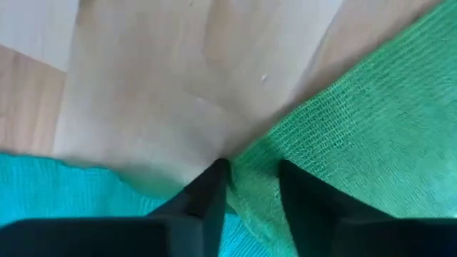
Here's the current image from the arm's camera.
In gripper coordinates, how is the green cloth at 368,135 offset from the fingertips?
A) left 5 centimetres, up 2 centimetres, back 0 centimetres B) right 5 centimetres, up 2 centimetres, back 0 centimetres
B
